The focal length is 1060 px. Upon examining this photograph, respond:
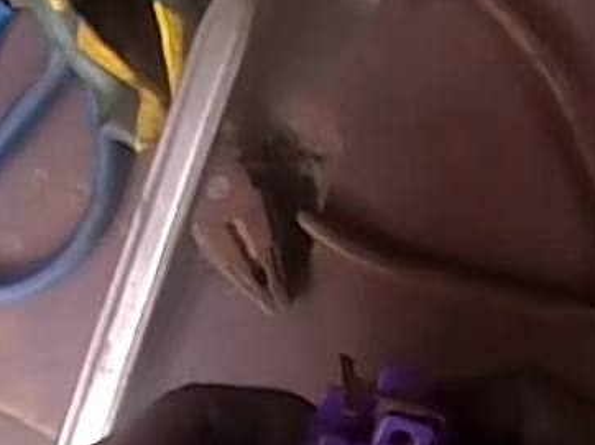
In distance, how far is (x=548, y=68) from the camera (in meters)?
0.366

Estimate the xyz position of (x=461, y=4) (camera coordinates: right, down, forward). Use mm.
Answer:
(57, -77, 373)

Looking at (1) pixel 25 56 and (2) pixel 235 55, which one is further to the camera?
(1) pixel 25 56

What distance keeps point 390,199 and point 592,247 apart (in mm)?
72

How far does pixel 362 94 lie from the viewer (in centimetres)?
38.4

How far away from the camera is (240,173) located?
0.375 metres

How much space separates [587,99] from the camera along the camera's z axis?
368 millimetres

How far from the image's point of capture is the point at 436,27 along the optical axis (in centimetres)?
37.5

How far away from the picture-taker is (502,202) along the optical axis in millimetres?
374

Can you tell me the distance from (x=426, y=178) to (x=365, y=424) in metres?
0.137

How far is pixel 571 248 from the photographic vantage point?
1.210 ft

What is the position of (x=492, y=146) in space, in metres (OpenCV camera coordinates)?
(0.068, -0.027, 0.374)

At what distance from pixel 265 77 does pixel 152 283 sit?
0.284ft

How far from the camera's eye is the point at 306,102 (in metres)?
0.389

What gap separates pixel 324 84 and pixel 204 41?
0.050 meters

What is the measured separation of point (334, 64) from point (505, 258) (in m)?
0.093

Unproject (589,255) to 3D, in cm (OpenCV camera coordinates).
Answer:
(10.1, 1.1, 36.7)

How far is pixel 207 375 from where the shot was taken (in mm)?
388

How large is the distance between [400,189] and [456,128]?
2.9cm

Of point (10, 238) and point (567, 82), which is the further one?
point (10, 238)
